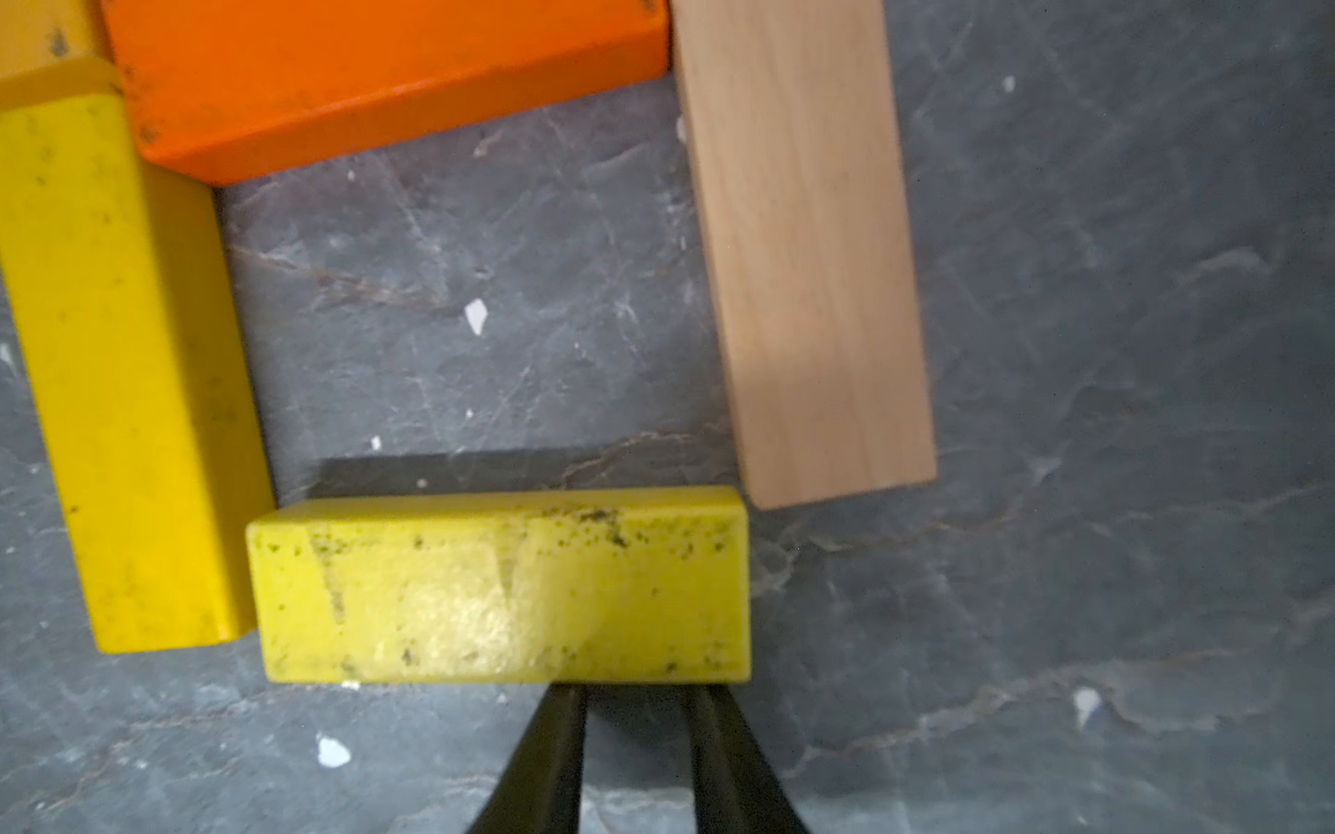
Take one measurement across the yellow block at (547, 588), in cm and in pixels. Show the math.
Physical span ~ 8.7 cm
Endpoints: (253, 594), (749, 584)
Span in the image = sqrt((749 - 253)**2 + (594 - 584)**2) = 496 px
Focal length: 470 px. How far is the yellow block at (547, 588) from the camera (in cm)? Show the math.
Depth = focal length * physical span / span in the image = 470 * 8.7 / 496 = 8.2 cm
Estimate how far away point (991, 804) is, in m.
0.096
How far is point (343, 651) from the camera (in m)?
0.082
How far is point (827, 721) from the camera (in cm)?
9.6
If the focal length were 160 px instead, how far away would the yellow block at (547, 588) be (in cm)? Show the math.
Depth = focal length * physical span / span in the image = 160 * 8.7 / 496 = 2.8 cm
